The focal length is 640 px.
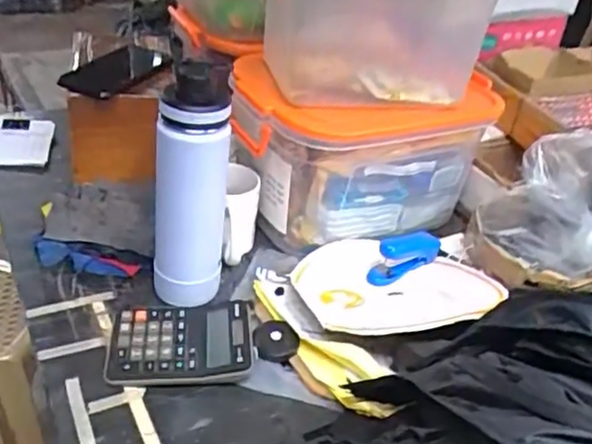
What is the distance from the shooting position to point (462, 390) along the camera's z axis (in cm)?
49.2

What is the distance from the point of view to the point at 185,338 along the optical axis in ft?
2.188

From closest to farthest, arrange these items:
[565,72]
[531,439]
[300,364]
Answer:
1. [531,439]
2. [300,364]
3. [565,72]

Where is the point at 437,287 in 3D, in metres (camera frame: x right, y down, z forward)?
(0.159, 0.074, 0.726)

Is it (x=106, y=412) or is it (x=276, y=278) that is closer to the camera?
(x=106, y=412)

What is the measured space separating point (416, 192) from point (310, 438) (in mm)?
362

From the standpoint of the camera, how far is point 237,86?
79.5 cm

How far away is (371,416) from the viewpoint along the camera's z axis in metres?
0.615

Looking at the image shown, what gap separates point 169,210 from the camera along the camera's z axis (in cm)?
69.1

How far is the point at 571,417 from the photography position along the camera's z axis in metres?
0.431

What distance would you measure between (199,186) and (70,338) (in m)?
0.210

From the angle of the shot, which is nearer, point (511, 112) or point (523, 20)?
point (511, 112)

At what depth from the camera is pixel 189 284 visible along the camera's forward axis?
0.713 meters

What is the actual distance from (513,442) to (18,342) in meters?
0.905

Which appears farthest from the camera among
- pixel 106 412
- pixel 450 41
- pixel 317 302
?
pixel 450 41

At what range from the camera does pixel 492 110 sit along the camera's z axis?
815mm

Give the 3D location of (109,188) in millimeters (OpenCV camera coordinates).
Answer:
(-255, -45, 877)

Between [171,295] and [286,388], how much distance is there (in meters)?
0.172

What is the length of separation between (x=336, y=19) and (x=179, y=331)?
0.397 metres

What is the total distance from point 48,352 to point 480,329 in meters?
0.429

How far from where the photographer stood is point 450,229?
920 millimetres

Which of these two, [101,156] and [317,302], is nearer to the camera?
[317,302]

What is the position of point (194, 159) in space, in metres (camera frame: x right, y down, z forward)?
(-0.100, -0.061, 0.634)
